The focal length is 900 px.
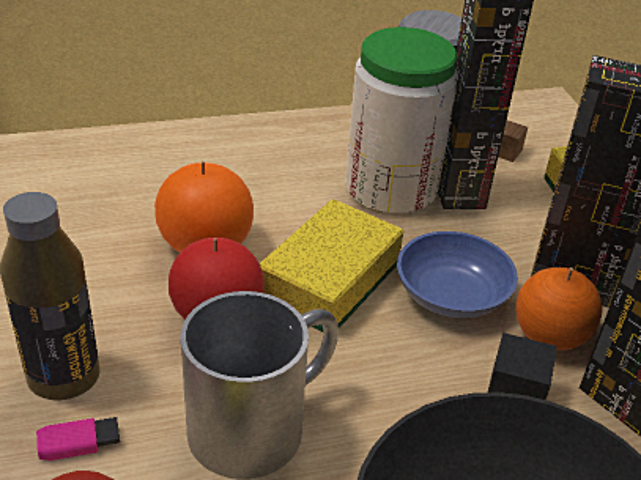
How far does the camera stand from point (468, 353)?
654 mm

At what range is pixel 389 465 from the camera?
1.723ft

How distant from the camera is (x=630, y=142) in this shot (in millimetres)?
614

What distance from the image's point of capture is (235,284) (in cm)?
62.1

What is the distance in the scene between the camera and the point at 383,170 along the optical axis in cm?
74.8

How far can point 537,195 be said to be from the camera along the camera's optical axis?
815 millimetres

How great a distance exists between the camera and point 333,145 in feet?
2.82

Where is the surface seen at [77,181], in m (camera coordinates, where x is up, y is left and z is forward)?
(0.050, 0.210, 0.790)

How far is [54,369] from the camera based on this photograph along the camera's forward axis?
0.58 m

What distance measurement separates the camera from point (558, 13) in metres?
2.74

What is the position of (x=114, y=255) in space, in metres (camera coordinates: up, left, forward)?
(-0.013, 0.163, 0.717)

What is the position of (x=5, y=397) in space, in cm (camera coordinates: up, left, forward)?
(-10.5, 21.0, 59.8)
